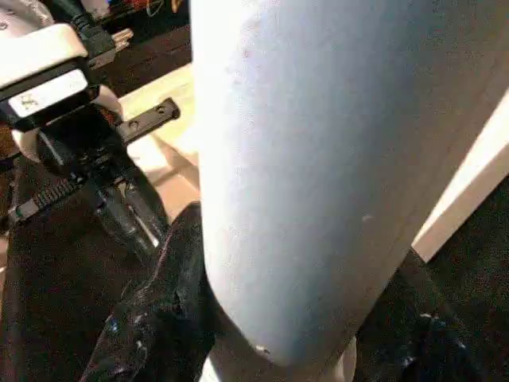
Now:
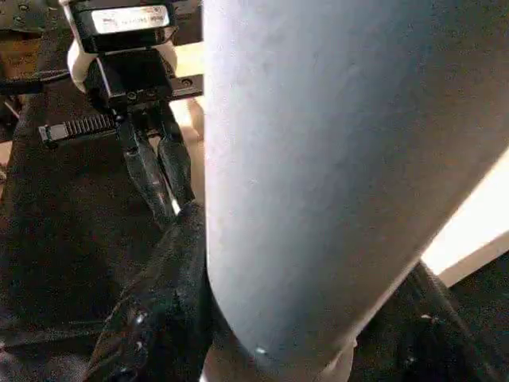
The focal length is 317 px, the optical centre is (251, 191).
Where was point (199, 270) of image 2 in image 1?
on the gripper
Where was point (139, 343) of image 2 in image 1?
on the gripper
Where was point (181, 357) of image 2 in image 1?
on the gripper
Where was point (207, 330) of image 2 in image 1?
on the gripper
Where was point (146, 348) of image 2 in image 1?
on the gripper
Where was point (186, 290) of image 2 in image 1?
on the gripper
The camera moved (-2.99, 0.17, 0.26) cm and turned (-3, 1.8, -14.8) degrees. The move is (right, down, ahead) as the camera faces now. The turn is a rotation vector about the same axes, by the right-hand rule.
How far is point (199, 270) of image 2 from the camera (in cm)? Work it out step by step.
Match in image 1: it moves with the camera, so can't triangulate
Depth ~ 7.7 cm
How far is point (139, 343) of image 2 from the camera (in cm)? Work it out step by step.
Match in image 1: it moves with the camera, so can't triangulate
Depth ~ 6.0 cm
